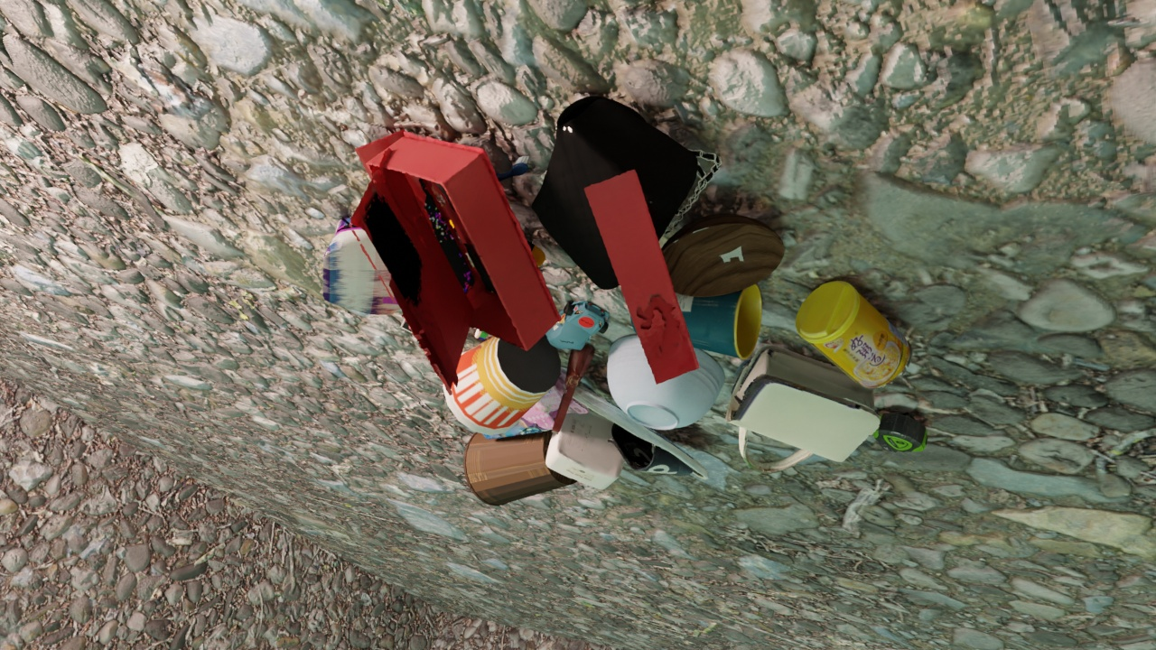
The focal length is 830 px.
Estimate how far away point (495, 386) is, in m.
1.024
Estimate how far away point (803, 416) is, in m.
0.936
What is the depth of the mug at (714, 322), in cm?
86.2
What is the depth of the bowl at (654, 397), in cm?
103.2
